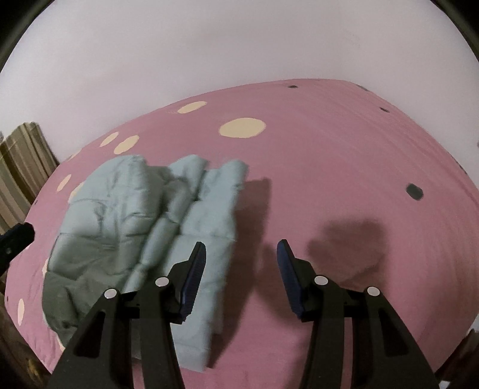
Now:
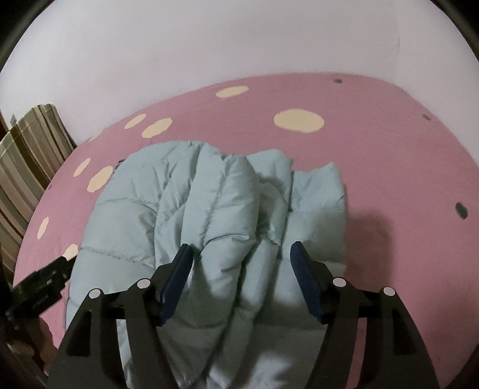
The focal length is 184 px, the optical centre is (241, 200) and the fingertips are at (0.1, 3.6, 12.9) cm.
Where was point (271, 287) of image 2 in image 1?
[167, 252]
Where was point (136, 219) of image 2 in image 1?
[92, 212]
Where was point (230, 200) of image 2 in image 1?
[133, 190]
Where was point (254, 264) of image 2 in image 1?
[152, 235]
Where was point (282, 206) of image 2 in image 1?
[184, 195]
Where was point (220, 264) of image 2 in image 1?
[125, 232]
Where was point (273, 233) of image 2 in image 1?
[172, 214]
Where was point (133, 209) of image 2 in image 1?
[90, 206]
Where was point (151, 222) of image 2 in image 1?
[101, 214]
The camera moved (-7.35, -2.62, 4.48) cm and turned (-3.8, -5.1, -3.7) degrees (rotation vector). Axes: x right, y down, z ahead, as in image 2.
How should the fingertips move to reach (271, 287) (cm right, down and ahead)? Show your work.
Same point in image 1: (167, 252)
Lens distortion: too large to triangulate
Estimated depth ≈ 11.9 cm
Right of the camera ≈ 2.1 cm
Down from the camera ≈ 6.2 cm
Offset = (right, down, depth) - fingertips = (2.1, 6.2, 11.9) - (0.1, 3.6, 12.9) = (2.0, 2.6, -1.0) cm
Is that point where the fingertips would close? no
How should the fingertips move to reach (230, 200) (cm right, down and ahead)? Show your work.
Same point in image 1: (133, 190)
Lens distortion: too large to triangulate
Estimated depth ≈ 11.7 cm
Right of the camera = (x - centre x) · depth / focal length = (230 - 241) · 11.7 / 184 = -0.7 cm
Down from the camera = (y - centre y) · depth / focal length = (200 - 200) · 11.7 / 184 = 0.0 cm
Offset = (right, down, depth) - fingertips = (-0.7, 0.0, 11.7) - (0.1, 3.6, 12.9) = (-0.8, -3.6, -1.2) cm
Is that point where the fingertips would close? no
